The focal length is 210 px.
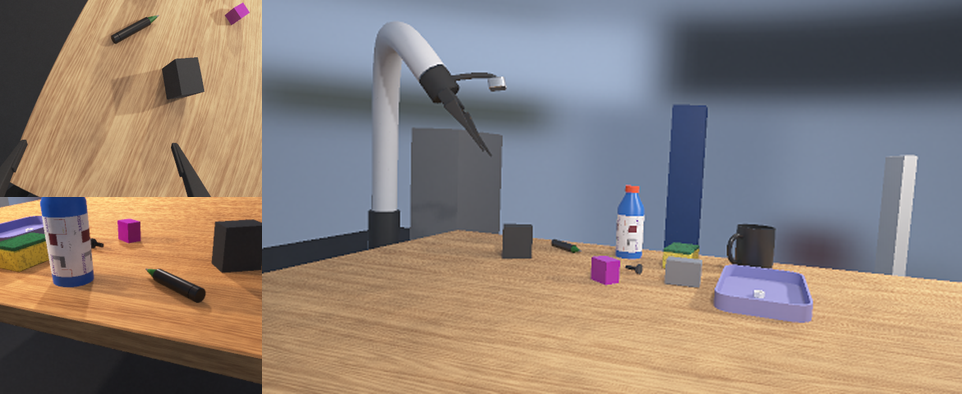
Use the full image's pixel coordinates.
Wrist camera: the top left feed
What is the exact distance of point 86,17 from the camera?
0.37 meters

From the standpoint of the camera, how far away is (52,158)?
1.080 ft

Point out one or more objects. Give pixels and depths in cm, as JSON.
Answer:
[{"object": "block", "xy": [183, 78], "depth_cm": 32.2}, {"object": "marker", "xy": [132, 29], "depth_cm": 36.5}]

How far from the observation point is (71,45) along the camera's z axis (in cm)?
35.6

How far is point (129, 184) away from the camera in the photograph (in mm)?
351

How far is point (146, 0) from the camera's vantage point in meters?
0.40

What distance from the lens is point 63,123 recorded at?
340mm

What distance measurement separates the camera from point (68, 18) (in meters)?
1.25

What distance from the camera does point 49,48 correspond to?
1201 mm
